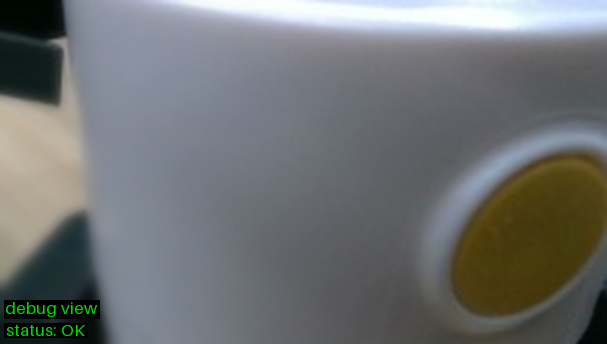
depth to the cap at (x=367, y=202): 5.1 cm
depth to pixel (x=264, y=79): 4.7 cm
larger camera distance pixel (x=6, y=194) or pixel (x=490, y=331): pixel (x=6, y=194)
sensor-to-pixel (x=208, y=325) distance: 5.9 cm
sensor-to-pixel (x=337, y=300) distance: 5.5 cm
